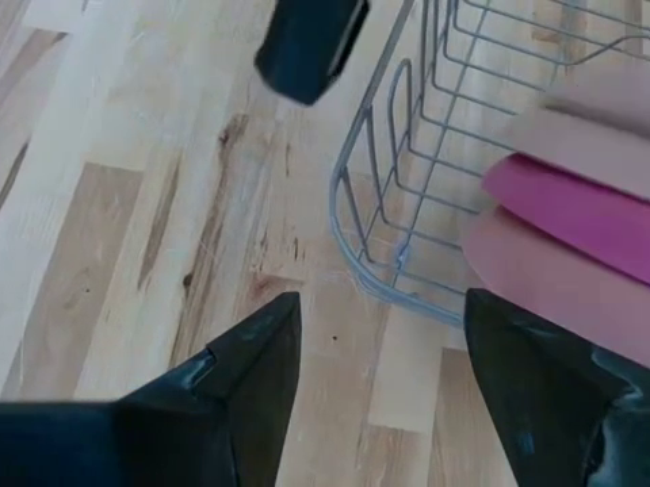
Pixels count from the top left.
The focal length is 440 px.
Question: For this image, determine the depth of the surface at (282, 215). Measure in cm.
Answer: roughly 30 cm

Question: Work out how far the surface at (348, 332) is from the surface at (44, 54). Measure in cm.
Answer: roughly 31 cm

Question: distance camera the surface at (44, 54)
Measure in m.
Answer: roughly 0.34 m

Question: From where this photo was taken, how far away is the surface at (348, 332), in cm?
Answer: roughly 28 cm

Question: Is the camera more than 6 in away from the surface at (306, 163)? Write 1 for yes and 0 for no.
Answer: 1

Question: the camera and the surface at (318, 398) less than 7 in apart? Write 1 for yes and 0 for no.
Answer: 0

